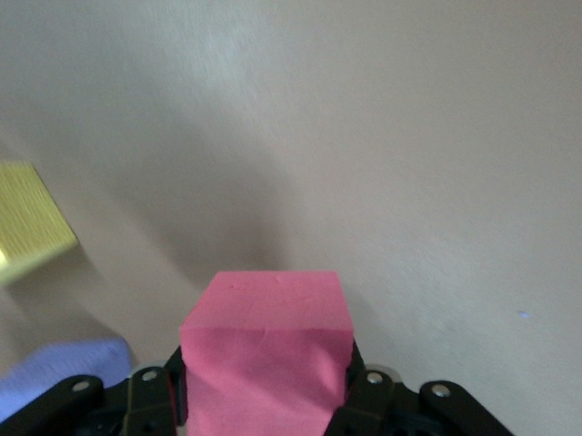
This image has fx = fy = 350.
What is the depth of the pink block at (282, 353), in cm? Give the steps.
Real span ≈ 5.6 cm
Opposite edges: (183, 353), (350, 353)
Span in the image = 350 - 183 = 167 px
Distance = focal length · real span / span in the image = 350 · 5.6 / 167 = 11.7 cm
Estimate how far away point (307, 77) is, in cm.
22.5
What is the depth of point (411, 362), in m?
0.257
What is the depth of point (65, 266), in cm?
24.7
